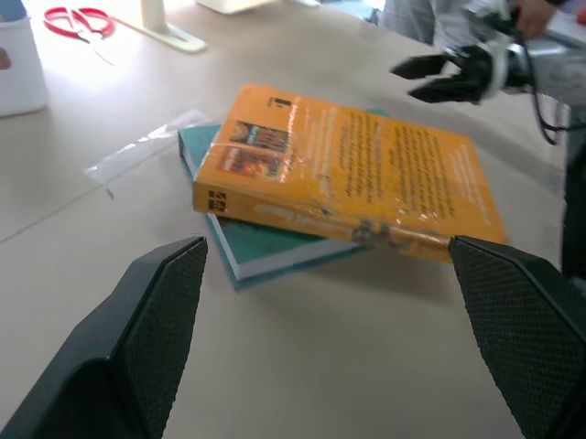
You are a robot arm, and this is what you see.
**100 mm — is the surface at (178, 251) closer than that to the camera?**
Yes

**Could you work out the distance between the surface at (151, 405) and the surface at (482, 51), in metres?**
~0.477 m

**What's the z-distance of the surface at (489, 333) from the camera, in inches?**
Roughly 3.2 in.

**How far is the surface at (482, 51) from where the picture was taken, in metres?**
Depth: 0.407 m.

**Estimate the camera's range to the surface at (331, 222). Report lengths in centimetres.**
Roughly 25.0 cm from the viewpoint.

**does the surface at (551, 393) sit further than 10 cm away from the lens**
No

